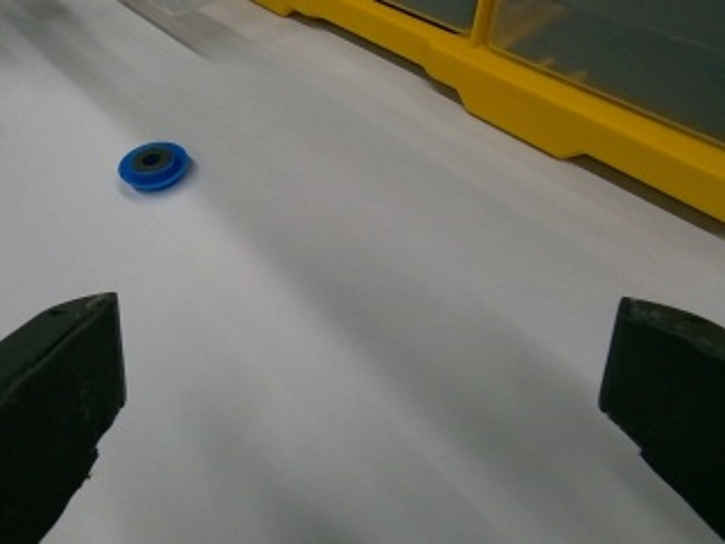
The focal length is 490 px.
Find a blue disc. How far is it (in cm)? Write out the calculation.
Location: (155, 164)
Edge pixels: (118, 166), (186, 166)
Size in the image = 186 - 118 = 68 px
Actual size: about 2.9 cm
Distance = focal length * actual size / size in the image = 490 * 2.9 / 68 = 20.9 cm
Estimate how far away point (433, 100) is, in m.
0.240
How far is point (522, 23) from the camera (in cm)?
20.7
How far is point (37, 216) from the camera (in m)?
0.202
